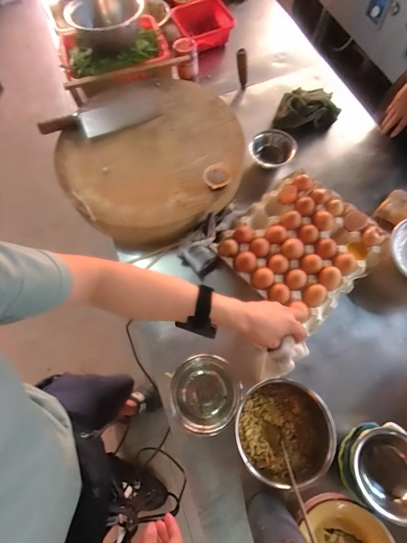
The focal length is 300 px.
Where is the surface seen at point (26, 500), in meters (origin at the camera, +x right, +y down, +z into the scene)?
(-0.174, 0.225, 0.290)

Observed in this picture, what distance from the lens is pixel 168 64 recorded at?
0.878 m

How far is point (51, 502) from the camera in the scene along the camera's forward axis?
0.341 metres

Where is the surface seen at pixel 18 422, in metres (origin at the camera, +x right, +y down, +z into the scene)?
(-0.182, 0.148, 0.290)

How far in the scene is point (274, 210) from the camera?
0.720 metres

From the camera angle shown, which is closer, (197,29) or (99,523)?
(99,523)

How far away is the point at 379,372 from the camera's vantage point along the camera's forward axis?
2.053ft

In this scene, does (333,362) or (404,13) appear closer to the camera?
(333,362)

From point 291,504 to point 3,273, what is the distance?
58.9cm

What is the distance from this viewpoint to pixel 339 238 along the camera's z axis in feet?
2.292

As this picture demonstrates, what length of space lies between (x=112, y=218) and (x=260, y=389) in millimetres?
472

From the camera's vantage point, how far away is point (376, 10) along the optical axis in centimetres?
169.6

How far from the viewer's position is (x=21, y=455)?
0.287 metres

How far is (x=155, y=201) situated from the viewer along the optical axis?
67.1cm

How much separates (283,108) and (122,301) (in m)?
0.760

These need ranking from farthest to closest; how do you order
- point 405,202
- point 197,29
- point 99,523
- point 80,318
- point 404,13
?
point 404,13, point 80,318, point 197,29, point 405,202, point 99,523

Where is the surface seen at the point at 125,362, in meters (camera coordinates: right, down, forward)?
(-0.366, 0.426, 1.388)

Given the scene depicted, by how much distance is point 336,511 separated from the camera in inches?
19.50

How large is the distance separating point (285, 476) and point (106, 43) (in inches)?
47.75

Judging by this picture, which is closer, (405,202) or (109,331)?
(405,202)

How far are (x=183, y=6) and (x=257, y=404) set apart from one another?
141.3 centimetres

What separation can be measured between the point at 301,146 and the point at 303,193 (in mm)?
237

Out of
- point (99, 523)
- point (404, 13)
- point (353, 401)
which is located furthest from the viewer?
point (404, 13)
